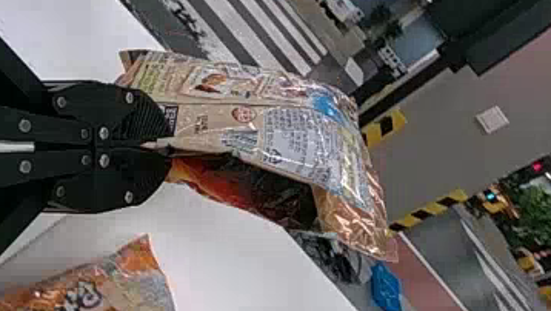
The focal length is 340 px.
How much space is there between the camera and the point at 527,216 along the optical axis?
869.5 centimetres

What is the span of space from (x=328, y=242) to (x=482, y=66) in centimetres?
128.8

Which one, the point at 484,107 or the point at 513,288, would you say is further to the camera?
the point at 513,288

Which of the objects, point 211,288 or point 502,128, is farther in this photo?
point 502,128

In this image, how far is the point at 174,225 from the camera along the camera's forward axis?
1.346 ft

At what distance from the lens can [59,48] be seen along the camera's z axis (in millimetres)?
364

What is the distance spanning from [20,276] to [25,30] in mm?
249

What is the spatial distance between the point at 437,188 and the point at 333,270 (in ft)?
2.792

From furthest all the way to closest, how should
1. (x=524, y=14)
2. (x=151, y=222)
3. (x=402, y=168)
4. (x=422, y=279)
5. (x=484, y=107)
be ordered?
1. (x=422, y=279)
2. (x=402, y=168)
3. (x=484, y=107)
4. (x=524, y=14)
5. (x=151, y=222)

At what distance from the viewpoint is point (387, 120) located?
205.8 cm

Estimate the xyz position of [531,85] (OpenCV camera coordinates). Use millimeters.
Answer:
(1385, -379, 1784)

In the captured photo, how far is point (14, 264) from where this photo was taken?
25.9 cm

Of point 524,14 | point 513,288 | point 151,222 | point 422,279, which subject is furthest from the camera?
point 513,288

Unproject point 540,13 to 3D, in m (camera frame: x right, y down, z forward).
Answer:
(0.907, -0.487, 1.120)

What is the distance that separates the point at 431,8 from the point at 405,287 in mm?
2205

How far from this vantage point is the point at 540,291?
8.132 meters

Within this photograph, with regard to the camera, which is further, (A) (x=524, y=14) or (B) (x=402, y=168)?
(B) (x=402, y=168)

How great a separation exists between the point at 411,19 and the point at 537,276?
960.5 cm

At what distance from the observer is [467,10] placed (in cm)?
116.6

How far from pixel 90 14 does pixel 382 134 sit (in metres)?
1.885

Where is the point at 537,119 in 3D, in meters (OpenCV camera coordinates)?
(1.452, -0.201, 1.832)

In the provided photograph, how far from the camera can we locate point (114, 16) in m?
0.472

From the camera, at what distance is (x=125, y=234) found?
35.2cm
